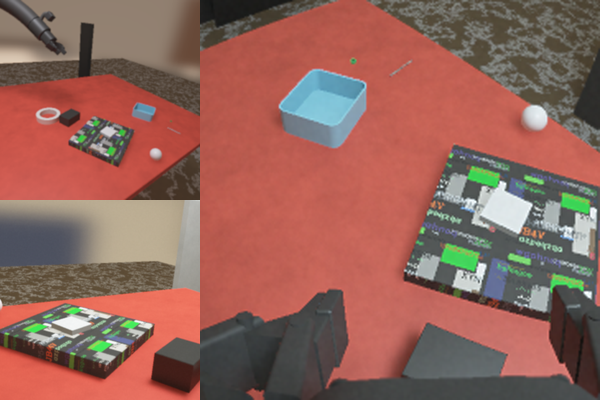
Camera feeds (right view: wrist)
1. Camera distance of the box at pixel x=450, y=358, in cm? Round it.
35 cm
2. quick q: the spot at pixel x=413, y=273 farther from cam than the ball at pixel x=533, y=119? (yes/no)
No
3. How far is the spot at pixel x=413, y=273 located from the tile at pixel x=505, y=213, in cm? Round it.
13 cm
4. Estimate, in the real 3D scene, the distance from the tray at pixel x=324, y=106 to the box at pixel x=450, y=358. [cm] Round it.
40 cm
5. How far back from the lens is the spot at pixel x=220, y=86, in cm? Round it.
62 cm
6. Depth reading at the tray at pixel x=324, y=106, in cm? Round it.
60 cm
